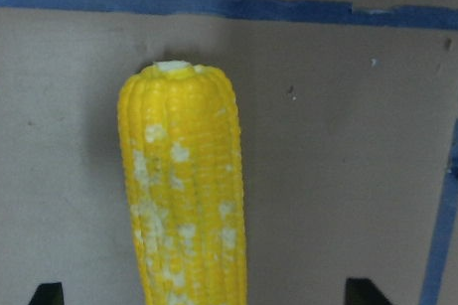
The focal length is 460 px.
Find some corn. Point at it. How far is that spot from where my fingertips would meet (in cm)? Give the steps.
Where the fingertips would meet: at (200, 292), depth ≈ 16.0 cm
Corn: at (178, 122), depth ≈ 17.1 cm
Forward = object depth - fingertip depth = 17.1 - 16.0 = 1.1 cm
Right of the fingertips ≈ -0.7 cm
Down from the fingertips ≈ -5.9 cm
Total distance = sqrt(forward^2 + right^2 + down^2) = sqrt(1.1^2 + (-0.7)^2 + (-5.9)^2) = 6.0 cm
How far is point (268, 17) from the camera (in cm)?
20.6
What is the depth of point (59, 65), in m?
0.21
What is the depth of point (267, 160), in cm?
22.3
